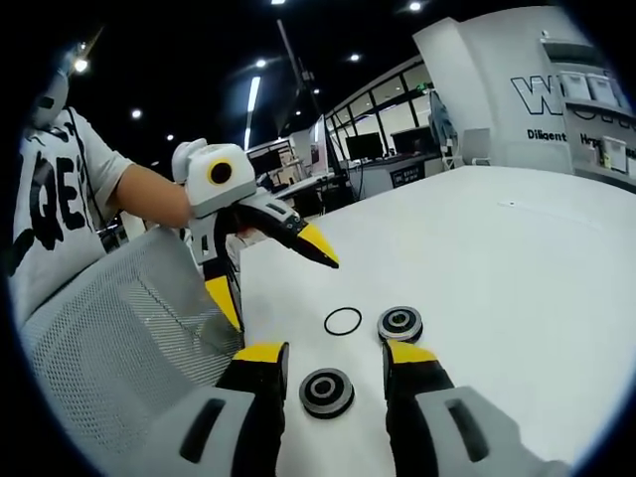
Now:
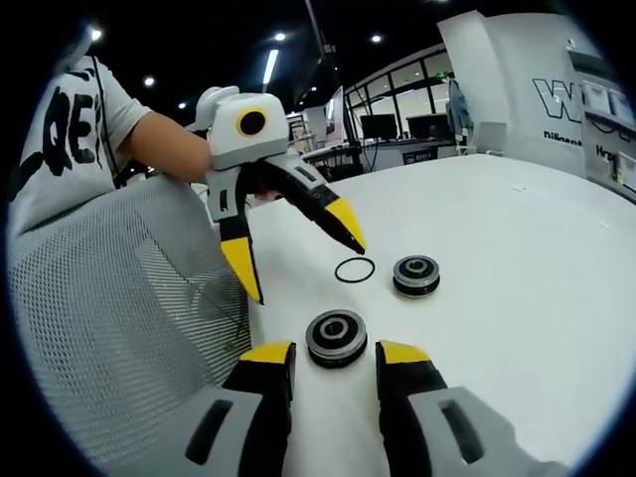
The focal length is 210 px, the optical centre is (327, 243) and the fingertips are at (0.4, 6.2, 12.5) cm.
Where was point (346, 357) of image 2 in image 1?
[335, 410]
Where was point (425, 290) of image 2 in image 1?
[410, 341]
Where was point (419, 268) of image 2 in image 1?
[402, 322]
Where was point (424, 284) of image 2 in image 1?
[408, 337]
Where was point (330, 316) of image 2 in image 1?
[319, 375]
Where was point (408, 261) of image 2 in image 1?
[391, 314]
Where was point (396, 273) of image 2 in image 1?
[380, 328]
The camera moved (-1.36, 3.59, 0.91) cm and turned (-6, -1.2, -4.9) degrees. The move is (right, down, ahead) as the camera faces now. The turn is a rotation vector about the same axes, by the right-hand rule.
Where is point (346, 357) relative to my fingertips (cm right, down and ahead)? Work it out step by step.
In image 1: (335, 410)
Lens distortion: too large to triangulate
Estimated depth ~ 11.7 cm
Right of the camera ~ 1.2 cm
Down from the camera ~ 7.1 cm
From the fingertips = (right, down, depth) - fingertips = (1.2, 7.1, 11.7) - (0.4, 6.2, 12.5) = (0.8, 0.9, -0.8) cm
Would the fingertips close on that exact spot? yes
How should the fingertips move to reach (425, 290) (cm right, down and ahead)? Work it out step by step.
In image 1: (410, 341)
Lens distortion: too large to triangulate
Estimated depth ~ 15.6 cm
Right of the camera ~ 8.1 cm
Down from the camera ~ 3.9 cm
From the fingertips = (right, down, depth) - fingertips = (8.1, 3.9, 15.6) - (0.4, 6.2, 12.5) = (7.7, -2.3, 3.1) cm
Would the fingertips close on that exact spot? no
